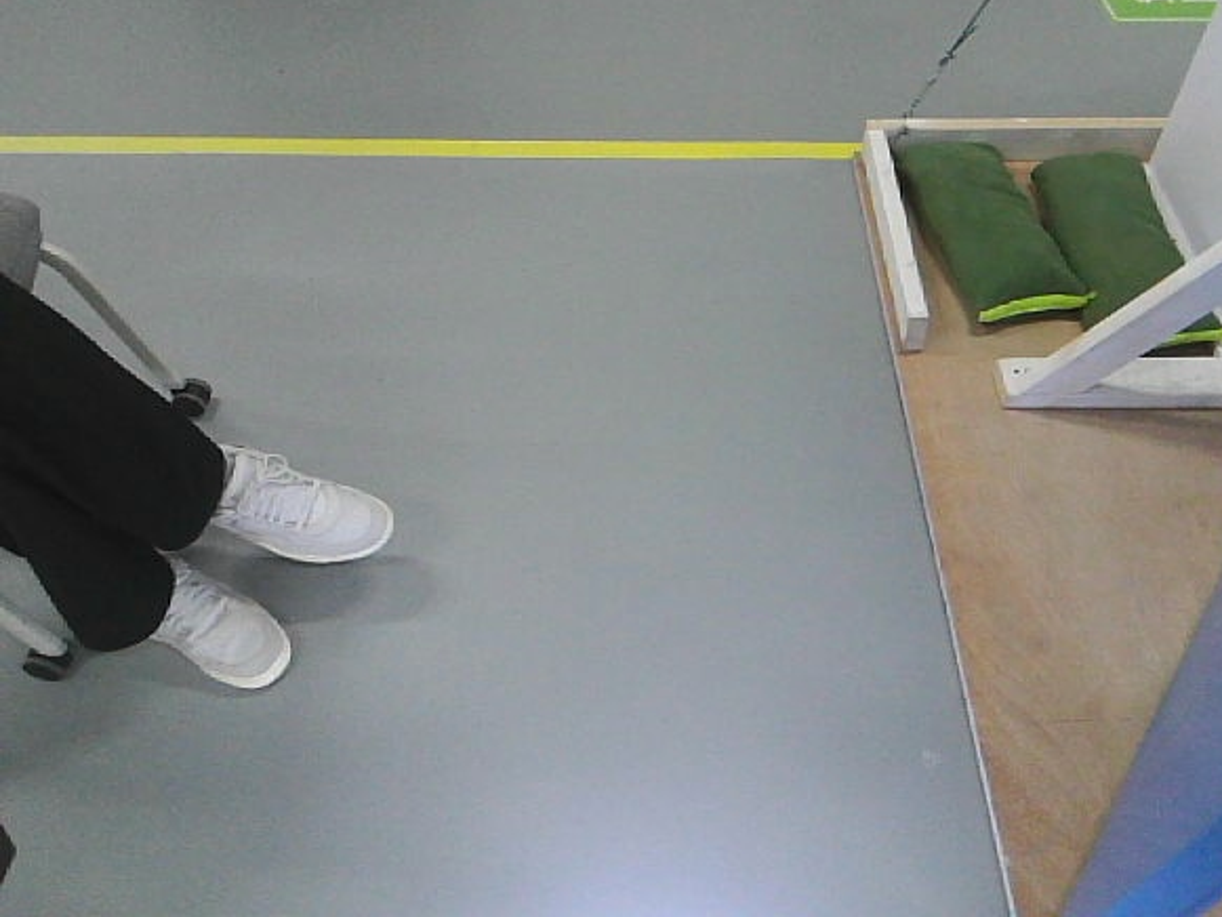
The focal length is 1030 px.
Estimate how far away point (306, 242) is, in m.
1.967
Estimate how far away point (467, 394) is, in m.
1.692
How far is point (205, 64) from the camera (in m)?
2.412
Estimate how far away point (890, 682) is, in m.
1.375
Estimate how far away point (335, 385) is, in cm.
170.8
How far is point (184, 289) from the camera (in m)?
1.887
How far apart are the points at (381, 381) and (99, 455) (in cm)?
62.5
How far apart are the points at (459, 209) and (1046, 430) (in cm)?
116.2
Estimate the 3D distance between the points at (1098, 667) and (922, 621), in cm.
23.1
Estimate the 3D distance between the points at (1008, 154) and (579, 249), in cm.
85.9
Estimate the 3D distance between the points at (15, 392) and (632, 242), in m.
1.112
